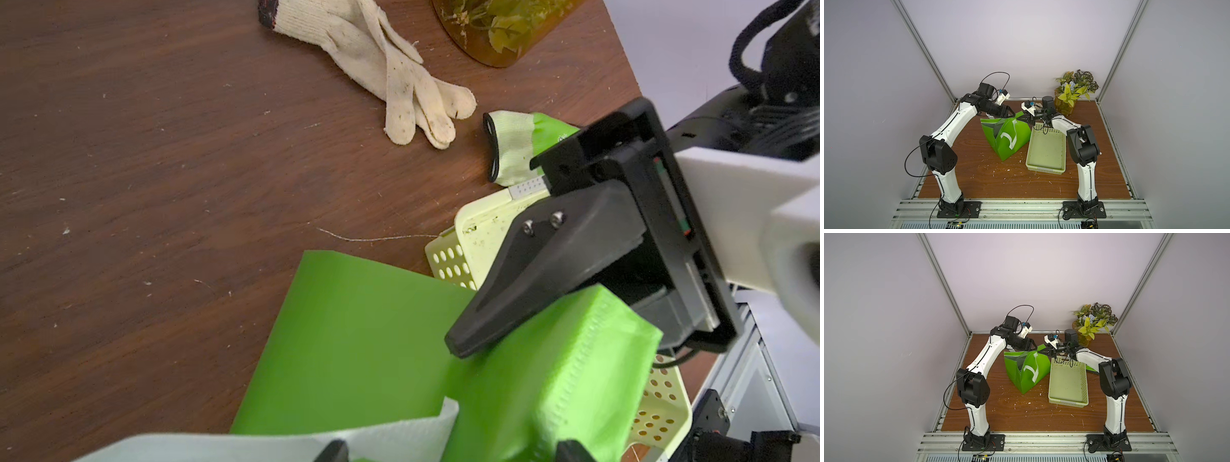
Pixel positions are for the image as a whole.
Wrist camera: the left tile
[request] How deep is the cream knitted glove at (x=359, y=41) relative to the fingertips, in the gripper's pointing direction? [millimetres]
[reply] ~312mm.
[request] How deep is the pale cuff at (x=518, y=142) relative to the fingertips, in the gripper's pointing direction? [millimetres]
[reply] ~348mm.
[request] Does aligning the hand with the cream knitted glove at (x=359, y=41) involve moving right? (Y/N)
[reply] N.
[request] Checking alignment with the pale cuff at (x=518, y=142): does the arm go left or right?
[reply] Right.
